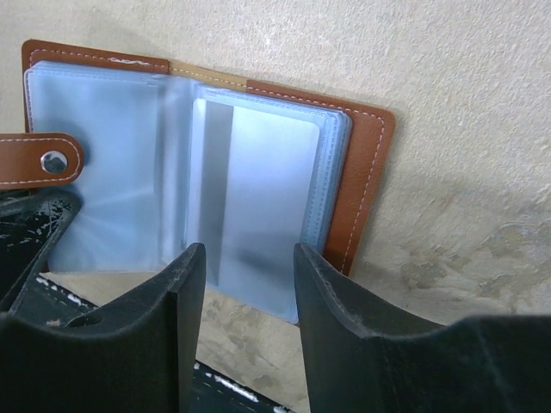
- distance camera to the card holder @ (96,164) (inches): 6.3
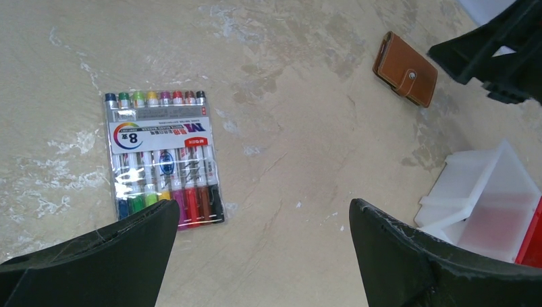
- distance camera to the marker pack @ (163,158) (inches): 11.2
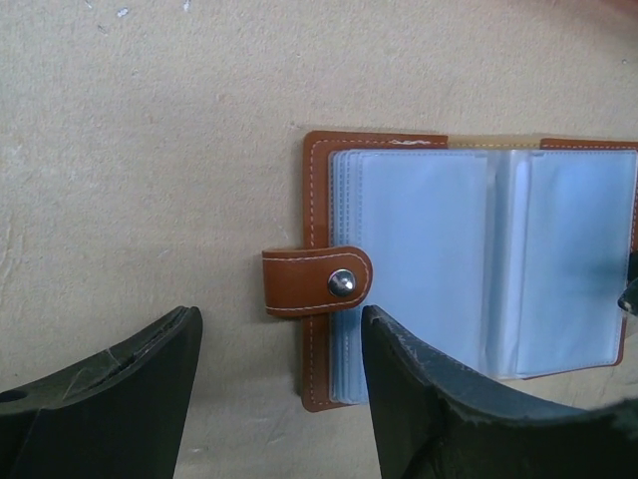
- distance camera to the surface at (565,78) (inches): 7.2
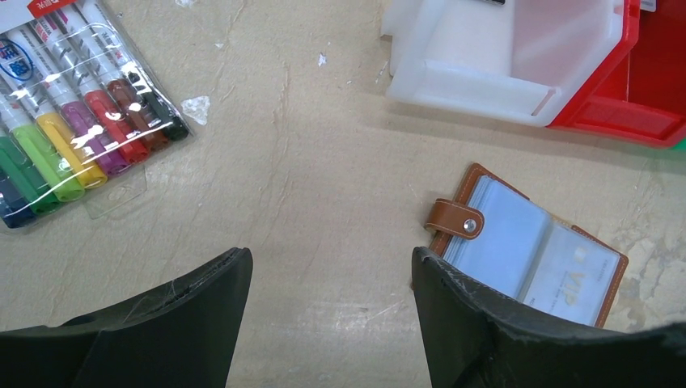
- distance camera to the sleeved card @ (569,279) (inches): 10.3
